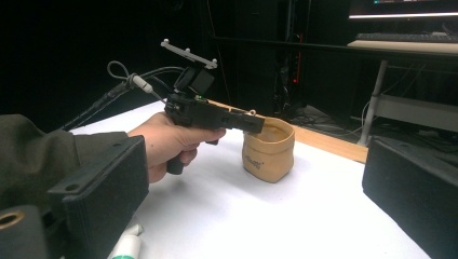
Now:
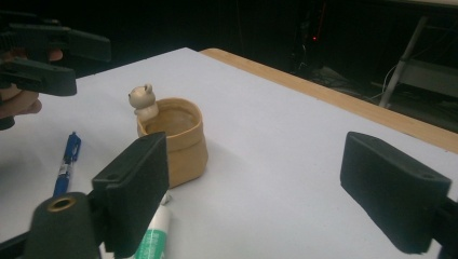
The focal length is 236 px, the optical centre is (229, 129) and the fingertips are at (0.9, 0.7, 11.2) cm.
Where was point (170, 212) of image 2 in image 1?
[141, 241]
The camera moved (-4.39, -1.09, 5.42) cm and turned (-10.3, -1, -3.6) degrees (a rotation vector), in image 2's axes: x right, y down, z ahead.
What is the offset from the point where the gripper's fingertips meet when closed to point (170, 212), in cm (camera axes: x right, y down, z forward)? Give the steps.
Match in image 1: (141, 241)
Lens distortion: small
Without the rotation = (141, 241) rotated by (10.3, 1, 3.6) degrees = (146, 187)
Disparity in y = 187 - 212 = -25 px
Pixels from centre = 187 - 129 = 58 px
Depth = (focal length × move down - pixels from centre × move ahead) / disparity = (236 × (-1.09) - 58 × 5.42) / (-25) = (-257.24 - 314.36) / (-25) = -571.6 / (-25) = 22.9 cm
Right of the camera = (x - centre x) × depth / focal length = (170 - 229) × 22.9 / 236 = -5.7 cm
Down from the camera = (y - centre y) × depth / focal length = (212 - 129) × 22.9 / 236 = 8.1 cm
Offset = (right, down, depth) - fingertips = (-5.7, 8.1, 22.9) - (0.9, 0.7, 11.2) = (-6.6, 7.4, 11.7) cm
Between the fingers? no
